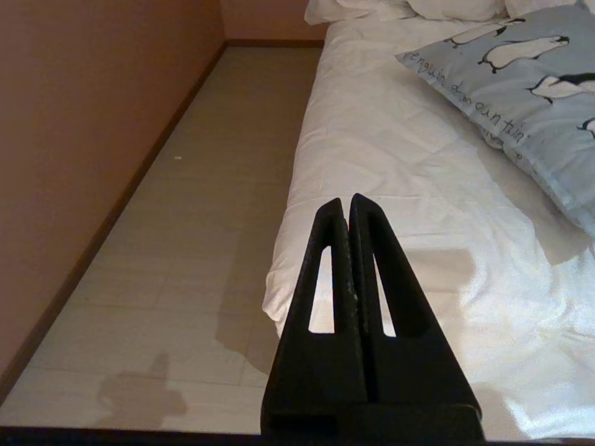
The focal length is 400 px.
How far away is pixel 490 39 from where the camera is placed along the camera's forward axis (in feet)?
2.258

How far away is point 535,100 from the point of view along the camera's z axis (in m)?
0.563

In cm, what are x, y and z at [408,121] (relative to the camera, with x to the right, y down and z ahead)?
(20.2, -18.6, 72.9)

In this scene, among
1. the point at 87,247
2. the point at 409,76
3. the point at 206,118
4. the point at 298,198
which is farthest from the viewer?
the point at 206,118

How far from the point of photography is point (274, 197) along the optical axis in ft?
4.722

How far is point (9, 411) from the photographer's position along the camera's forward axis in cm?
97.5

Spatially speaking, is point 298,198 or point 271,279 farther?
point 298,198

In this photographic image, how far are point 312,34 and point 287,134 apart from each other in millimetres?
999

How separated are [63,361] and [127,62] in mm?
984

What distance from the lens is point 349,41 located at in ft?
3.366

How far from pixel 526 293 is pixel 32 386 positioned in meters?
1.130

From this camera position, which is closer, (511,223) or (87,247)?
(511,223)

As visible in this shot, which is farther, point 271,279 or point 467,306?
point 271,279

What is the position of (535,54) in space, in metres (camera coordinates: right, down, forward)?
(0.369, -0.261, 0.611)

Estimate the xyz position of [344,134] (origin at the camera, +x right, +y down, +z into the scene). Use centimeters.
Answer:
(8.4, -15.6, 70.8)

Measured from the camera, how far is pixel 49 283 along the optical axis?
111.0 cm

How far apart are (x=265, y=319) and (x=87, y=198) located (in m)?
0.667

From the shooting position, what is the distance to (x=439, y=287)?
496mm

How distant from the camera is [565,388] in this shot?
43.7cm

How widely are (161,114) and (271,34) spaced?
3.500 feet

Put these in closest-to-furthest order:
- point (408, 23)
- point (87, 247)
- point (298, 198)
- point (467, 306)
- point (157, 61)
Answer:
point (467, 306), point (298, 198), point (408, 23), point (87, 247), point (157, 61)

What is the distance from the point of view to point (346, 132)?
710mm

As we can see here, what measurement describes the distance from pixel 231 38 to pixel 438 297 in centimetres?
235.3
